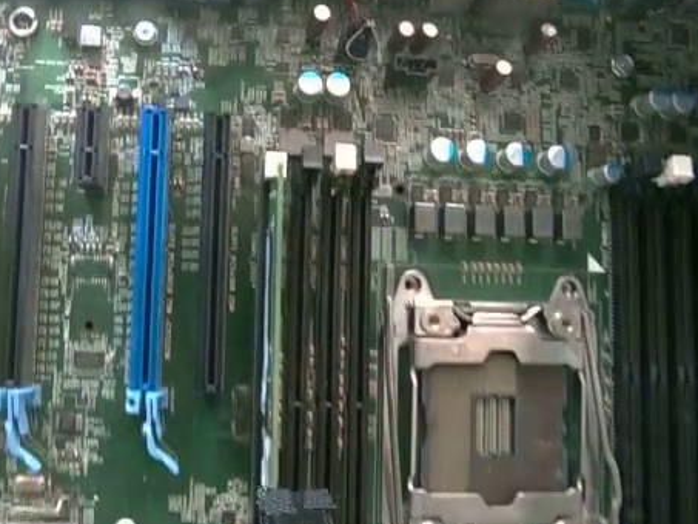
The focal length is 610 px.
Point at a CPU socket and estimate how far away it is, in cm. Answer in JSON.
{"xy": [495, 423], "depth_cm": 20.4}
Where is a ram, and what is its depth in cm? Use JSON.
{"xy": [271, 322], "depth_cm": 19.5}
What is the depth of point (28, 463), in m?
0.18
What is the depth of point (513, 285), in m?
0.21
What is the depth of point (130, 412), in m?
0.18
